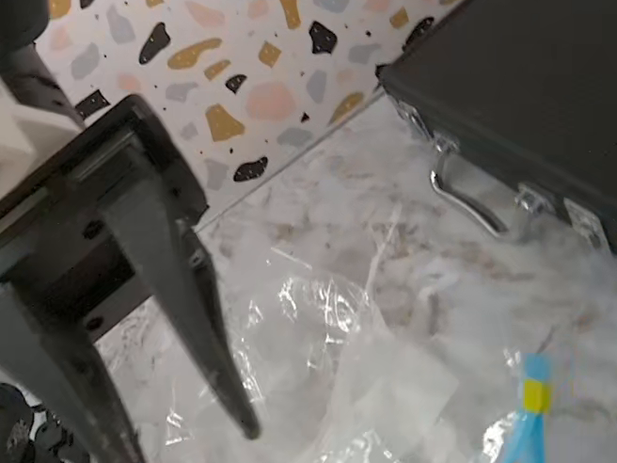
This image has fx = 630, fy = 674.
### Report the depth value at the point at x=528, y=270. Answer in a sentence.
Its depth is about 50.7cm.

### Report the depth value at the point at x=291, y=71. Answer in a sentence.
Its depth is about 77.1cm.

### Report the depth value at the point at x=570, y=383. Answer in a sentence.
Its depth is about 44.7cm.

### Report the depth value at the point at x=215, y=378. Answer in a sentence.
Its depth is about 19.1cm.

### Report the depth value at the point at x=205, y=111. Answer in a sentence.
Its depth is about 76.5cm.

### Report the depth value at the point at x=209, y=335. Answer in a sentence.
Its depth is about 18.6cm.

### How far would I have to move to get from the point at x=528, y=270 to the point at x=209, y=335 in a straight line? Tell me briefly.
Best guess: 36.9cm.

